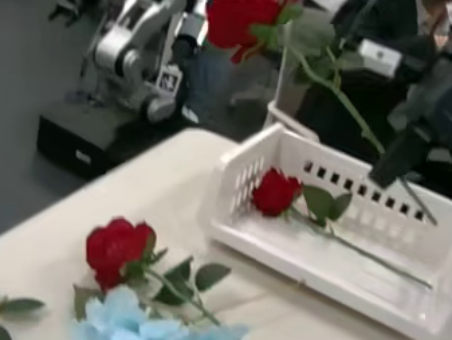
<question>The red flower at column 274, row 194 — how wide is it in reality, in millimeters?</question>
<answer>The red flower at column 274, row 194: about 58 millimeters.</answer>
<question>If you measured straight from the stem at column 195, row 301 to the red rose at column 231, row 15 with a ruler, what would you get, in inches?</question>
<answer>I'd say 12.4 inches.</answer>
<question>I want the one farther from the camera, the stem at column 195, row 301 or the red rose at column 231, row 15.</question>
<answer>Farther: the stem</answer>
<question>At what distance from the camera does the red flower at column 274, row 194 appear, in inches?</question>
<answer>About 32.5 inches.</answer>
